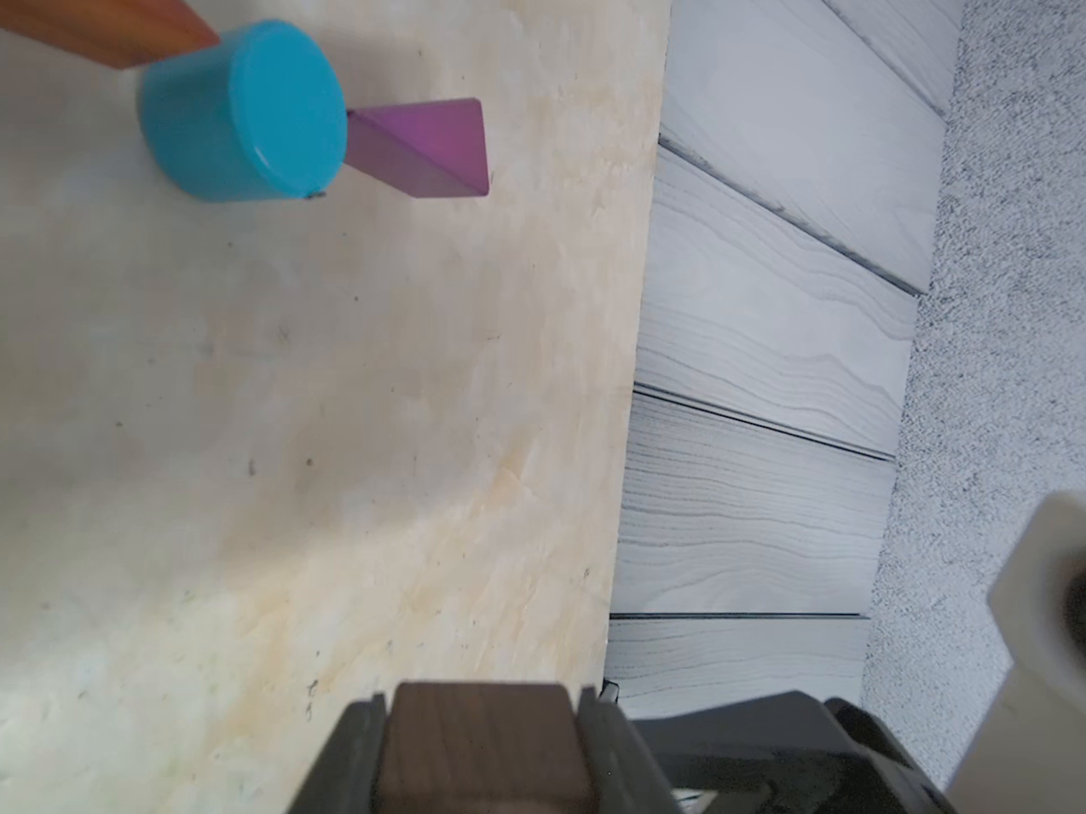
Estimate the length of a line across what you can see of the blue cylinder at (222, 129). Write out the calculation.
Real size: about 3.8 cm
Edge pixels: (152, 153), (341, 90)
Size in the image = sqrt((341 - 152)^2 + (153 - 90)^2) = 199 px
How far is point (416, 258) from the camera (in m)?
0.199
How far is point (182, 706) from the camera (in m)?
0.135
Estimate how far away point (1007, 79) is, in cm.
45.9
